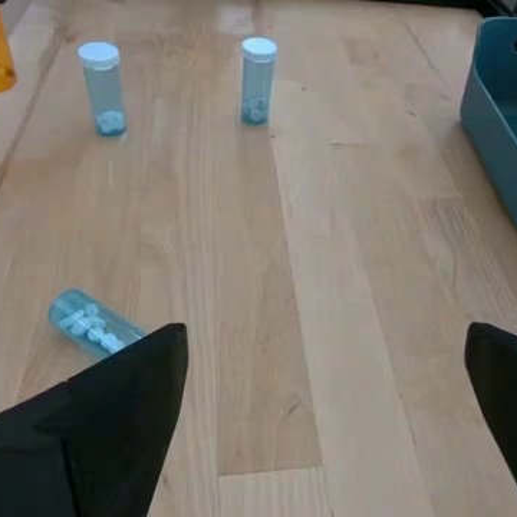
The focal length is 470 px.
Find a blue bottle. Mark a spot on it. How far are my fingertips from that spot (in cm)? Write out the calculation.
Where the fingertips would meet: at (325, 340), depth ≈ 10.9 cm
Blue bottle: at (98, 52), depth ≈ 31.3 cm
Ahead = object depth - fingertip depth = 31.3 - 10.9 = 20.4 cm
Right of the fingertips ≈ -13.4 cm
Down from the fingertips ≈ -16.0 cm
Straight-line distance = √(ahead² + right² + down²) = √(20.4² + (-13.4)² + (-16.0)²) = 29.2 cm
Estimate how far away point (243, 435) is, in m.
0.22
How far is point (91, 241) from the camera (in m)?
0.28
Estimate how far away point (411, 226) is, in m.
0.33
